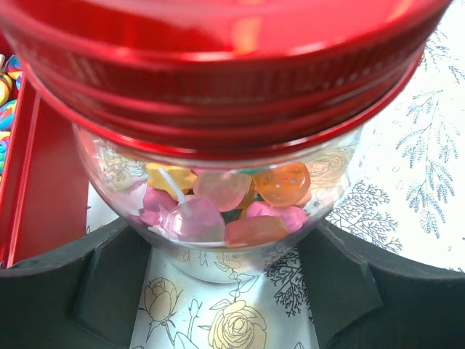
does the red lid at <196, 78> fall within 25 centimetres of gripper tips Yes
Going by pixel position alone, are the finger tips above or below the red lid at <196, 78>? Below
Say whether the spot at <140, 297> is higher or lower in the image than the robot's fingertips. Lower
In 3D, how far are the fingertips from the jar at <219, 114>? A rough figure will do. 11 centimetres
